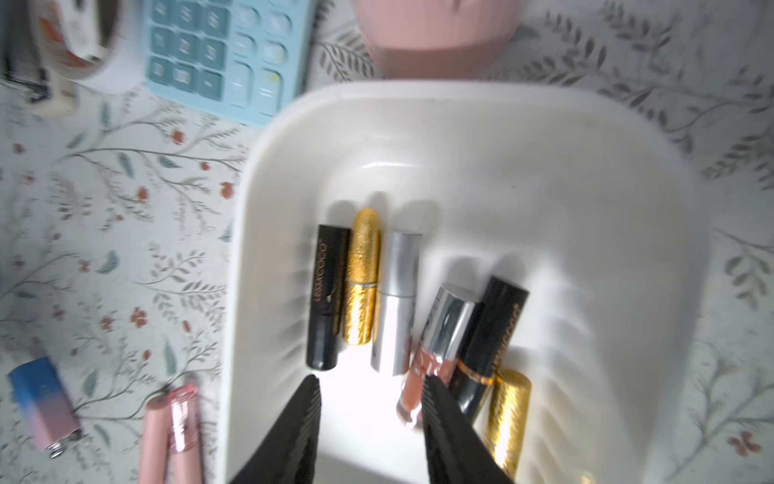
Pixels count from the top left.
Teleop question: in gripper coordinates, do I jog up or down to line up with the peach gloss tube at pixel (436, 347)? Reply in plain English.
In the gripper's own frame, the vertical direction toward the peach gloss tube at pixel (436, 347) is down.

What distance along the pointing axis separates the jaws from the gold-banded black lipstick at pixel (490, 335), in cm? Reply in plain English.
In the pointing direction, the distance still to close between the jaws and the gold-banded black lipstick at pixel (490, 335) is 3.8 cm.

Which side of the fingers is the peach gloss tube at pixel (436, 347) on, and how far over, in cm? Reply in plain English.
The left/right gap between the gripper fingers and the peach gloss tube at pixel (436, 347) measures 3.1 cm to the right.

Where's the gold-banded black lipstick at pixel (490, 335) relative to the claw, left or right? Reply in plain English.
Measured against the claw, the gold-banded black lipstick at pixel (490, 335) lies right.

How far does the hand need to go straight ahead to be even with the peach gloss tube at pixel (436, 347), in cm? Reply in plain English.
Along the gripper's pointing direction, the peach gloss tube at pixel (436, 347) lies ahead of the fingertips by 4.1 cm.

